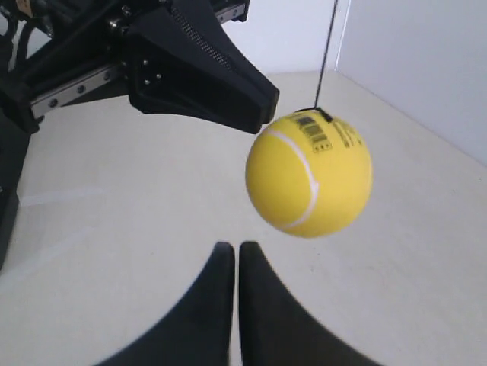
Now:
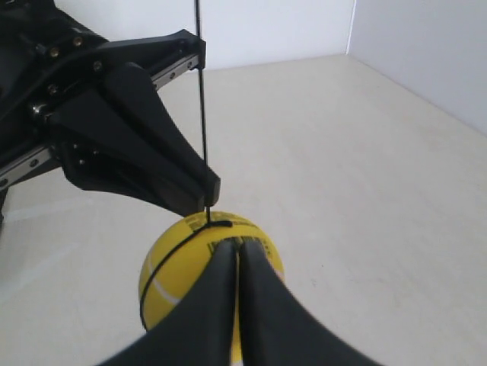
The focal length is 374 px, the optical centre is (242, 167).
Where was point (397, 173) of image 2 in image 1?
[383, 178]
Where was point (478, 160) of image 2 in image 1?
[454, 170]
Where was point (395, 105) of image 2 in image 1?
[380, 119]
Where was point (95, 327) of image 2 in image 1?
[114, 300]
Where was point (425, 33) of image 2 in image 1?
[409, 54]
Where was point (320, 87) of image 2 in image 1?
[312, 98]
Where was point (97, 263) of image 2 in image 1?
[111, 245]
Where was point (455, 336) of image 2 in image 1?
[435, 316]
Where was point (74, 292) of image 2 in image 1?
[92, 270]
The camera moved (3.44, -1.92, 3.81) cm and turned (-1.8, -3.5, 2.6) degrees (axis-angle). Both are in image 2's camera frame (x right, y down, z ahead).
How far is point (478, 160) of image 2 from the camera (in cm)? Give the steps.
In image 1: (454, 170)
Lens distortion: small
With the camera's turn undone = (454, 170) rotated by (1.8, 3.5, -2.6) degrees = (485, 148)
Parallax in y = 148 - 160 = -12 px
Pixels from centre = 148 - 167 = -19 px
Depth = (focal length * move down - pixels from centre * move ahead) / parallax = (374 * (-1.92) - (-19) * 3.81) / (-12) = (-718.08 - (-72.39)) / (-12) = -645.69 / (-12) = 53.8 cm
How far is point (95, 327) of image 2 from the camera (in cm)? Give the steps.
In image 1: (114, 300)
Lens distortion: small
With the camera's turn undone = (114, 300) rotated by (1.8, 3.5, -2.6) degrees = (146, 290)
Parallax in x = 146 - 95 = 51 px
Pixels from centre = 146 - 242 = -96 px
Depth = (focal length * move right - pixels from centre * move ahead) / parallax = (374 * 3.44 - (-96) * 3.81) / 51 = (1286.56 - (-365.76)) / 51 = 1652.32 / 51 = 32.4 cm
